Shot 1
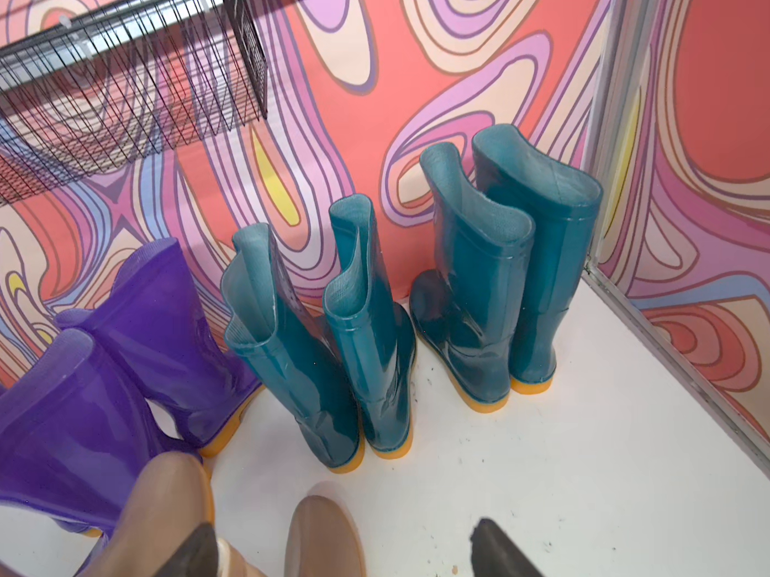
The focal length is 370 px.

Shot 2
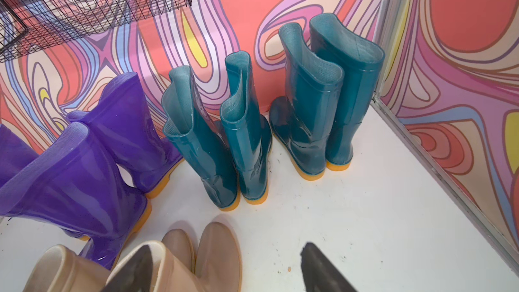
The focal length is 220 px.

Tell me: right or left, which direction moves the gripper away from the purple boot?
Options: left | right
right
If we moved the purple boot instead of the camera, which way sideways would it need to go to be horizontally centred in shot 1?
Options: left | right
right
